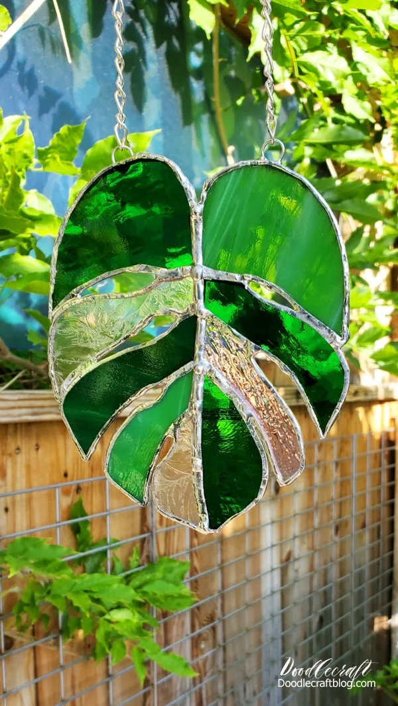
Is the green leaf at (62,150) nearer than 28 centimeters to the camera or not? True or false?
false
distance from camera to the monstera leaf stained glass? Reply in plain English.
That's 45.4 centimeters.
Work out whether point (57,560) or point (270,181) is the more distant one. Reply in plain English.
Point (57,560), it's more distant.
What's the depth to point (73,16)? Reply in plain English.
80.0 centimeters or so.
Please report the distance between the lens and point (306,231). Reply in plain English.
45.0 centimeters.
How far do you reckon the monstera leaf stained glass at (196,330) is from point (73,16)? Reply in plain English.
Roughly 48.9 centimeters in a straight line.
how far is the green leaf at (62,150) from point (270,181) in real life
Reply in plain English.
Just about 23.1 centimeters.
